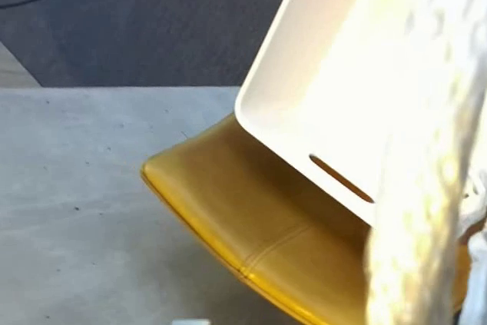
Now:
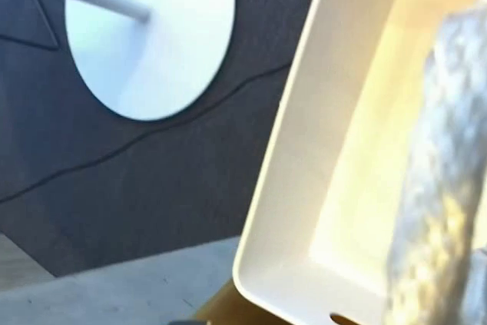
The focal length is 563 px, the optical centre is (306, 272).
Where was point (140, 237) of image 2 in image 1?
[140, 72]
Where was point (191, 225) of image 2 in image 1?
[192, 68]
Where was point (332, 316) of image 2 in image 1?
[311, 157]
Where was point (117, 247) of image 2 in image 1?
[116, 77]
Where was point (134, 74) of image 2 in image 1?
out of view
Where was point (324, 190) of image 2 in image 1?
[323, 48]
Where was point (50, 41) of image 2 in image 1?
out of view
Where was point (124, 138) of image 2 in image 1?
out of view
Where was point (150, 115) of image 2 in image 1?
out of view
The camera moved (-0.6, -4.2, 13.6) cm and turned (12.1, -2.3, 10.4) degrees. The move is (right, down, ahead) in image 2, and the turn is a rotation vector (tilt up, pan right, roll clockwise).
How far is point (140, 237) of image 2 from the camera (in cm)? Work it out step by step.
Same point in image 1: (140, 72)
Lens distortion: small
Without the rotation = (140, 72) rotated by (-12.1, 2.3, -10.4) degrees = (150, 228)
Parallax in x = 150 - 140 = 10 px
Pixels from centre = 150 - 306 = -156 px
Depth = (focal length * move right - pixels from centre * move ahead) / parallax = (563 * (-0.6) - (-156) * 13.6) / 10 = (-337.8 - (-2121.6)) / 10 = 1783.8 / 10 = 178.4 cm
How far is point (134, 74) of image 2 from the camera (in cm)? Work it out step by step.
Same point in image 1: out of view, so can't triangulate
Depth ≈ 163.1 cm
